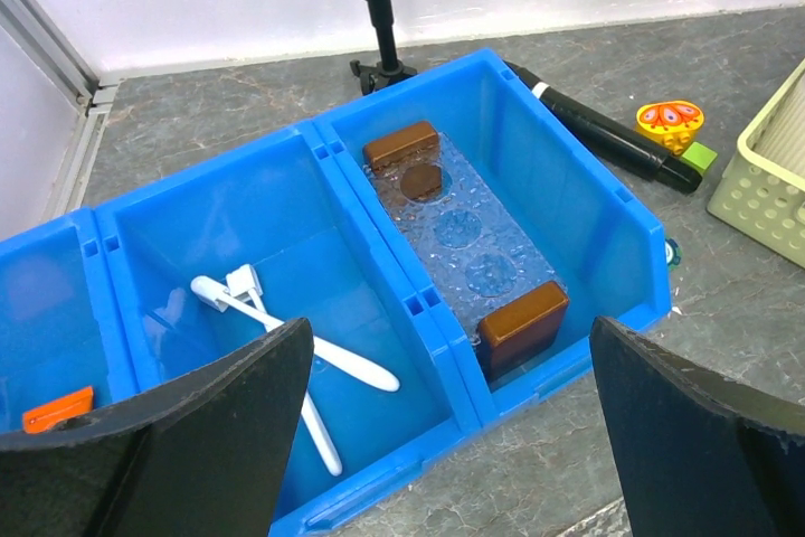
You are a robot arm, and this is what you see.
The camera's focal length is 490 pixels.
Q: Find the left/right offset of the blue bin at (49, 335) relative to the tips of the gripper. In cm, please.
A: Left by 29.8 centimetres.
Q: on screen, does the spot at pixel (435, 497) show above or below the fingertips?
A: Below.
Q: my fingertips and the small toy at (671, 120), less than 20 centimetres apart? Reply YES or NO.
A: NO.
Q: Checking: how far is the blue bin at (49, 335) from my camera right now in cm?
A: 35.3 centimetres.
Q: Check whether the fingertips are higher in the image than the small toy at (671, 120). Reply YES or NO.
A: NO.
